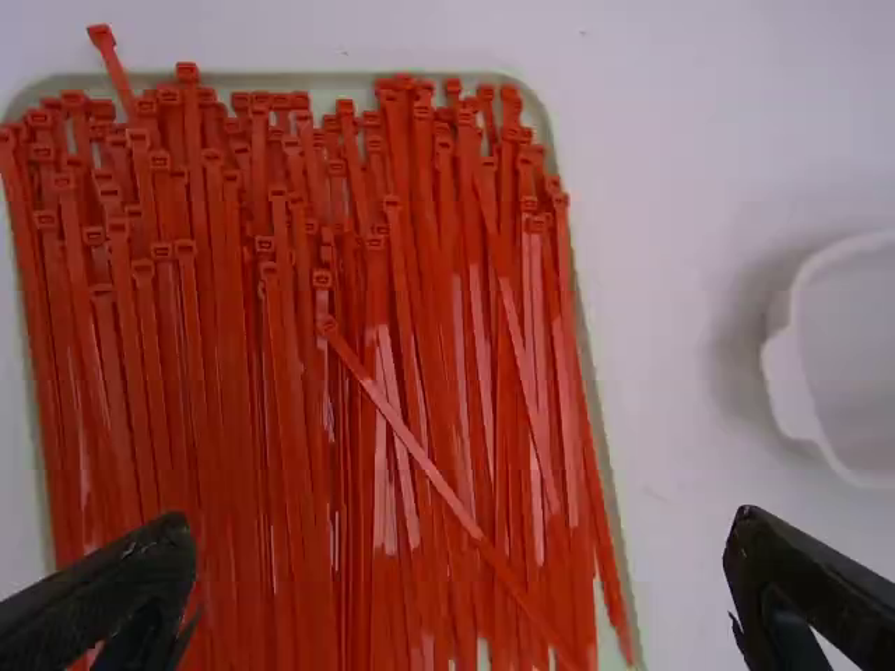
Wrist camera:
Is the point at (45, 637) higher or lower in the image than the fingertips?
Lower
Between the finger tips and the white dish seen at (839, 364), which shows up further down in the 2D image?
The finger tips
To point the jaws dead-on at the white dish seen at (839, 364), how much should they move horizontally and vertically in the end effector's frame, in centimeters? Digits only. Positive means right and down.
(24.9, 9.7)
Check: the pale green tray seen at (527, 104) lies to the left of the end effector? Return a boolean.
False
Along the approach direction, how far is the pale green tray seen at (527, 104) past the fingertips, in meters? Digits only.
0.267
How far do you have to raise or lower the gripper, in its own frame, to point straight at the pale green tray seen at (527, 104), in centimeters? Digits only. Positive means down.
-5.7
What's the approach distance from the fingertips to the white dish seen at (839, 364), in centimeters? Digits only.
24.1
